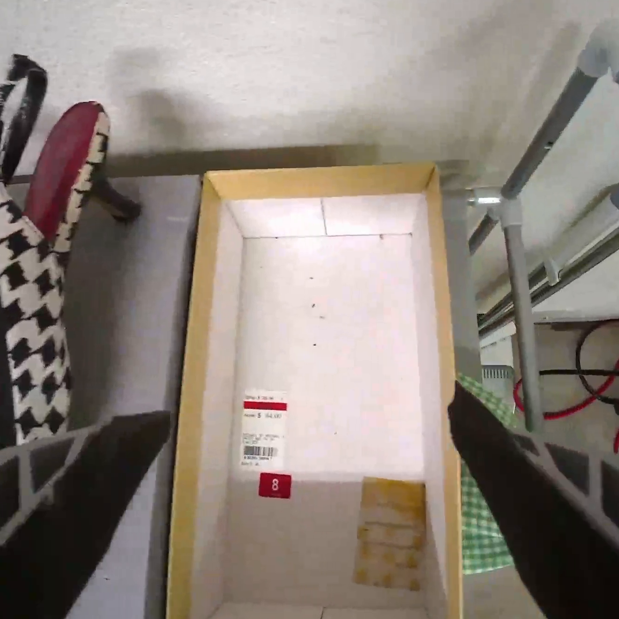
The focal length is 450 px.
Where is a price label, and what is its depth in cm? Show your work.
Position in the image: (264, 430)
Endpoints: (261, 470), (266, 391)
Size in pixels = sqrt((266 - 261)**2 + (470 - 391)**2) = 79 px
Real size ~ 5.6 cm
Distance = focal length * real size / size in pixels = 450 * 5.6 / 79 = 31.9 cm
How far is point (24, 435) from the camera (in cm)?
17.1
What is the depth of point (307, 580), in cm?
28.6
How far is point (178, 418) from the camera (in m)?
0.233
